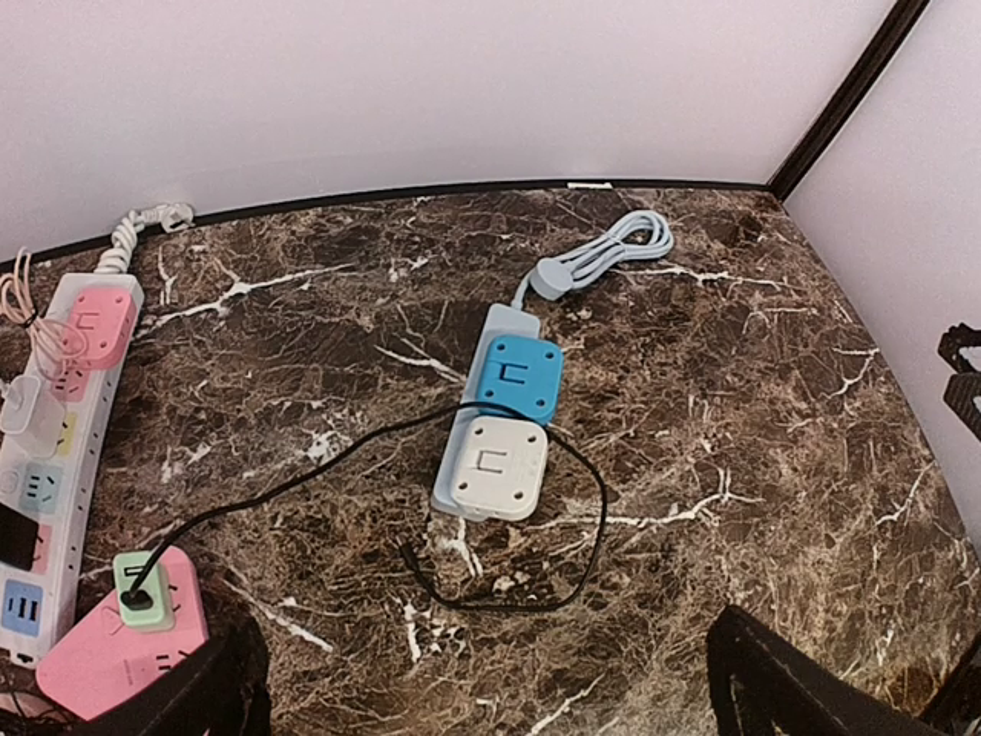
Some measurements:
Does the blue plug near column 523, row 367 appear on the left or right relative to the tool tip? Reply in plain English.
To bring the tool in line with the blue plug near column 523, row 367, nudge it right.
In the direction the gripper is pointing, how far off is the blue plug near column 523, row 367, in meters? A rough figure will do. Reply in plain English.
The fingertips would draw level with the blue plug near column 523, row 367 after a forward move of 0.28 m.
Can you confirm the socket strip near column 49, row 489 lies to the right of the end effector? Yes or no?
No
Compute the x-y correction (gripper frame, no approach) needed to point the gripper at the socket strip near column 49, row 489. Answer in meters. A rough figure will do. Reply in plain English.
To line the gripper up with the socket strip near column 49, row 489 in its own frame, it should move 0.29 m left and 0.10 m down.
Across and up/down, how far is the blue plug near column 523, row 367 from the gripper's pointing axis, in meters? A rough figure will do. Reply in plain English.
The sideways and vertical offset from the gripper's axis to the blue plug near column 523, row 367 is 0.03 m right and 0.06 m down.
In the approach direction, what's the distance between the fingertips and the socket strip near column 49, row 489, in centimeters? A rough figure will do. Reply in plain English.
The approach depth from the fingertips to the socket strip near column 49, row 489 is about 15 cm.
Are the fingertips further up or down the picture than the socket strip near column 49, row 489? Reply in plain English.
The fingertips are further down in the picture.
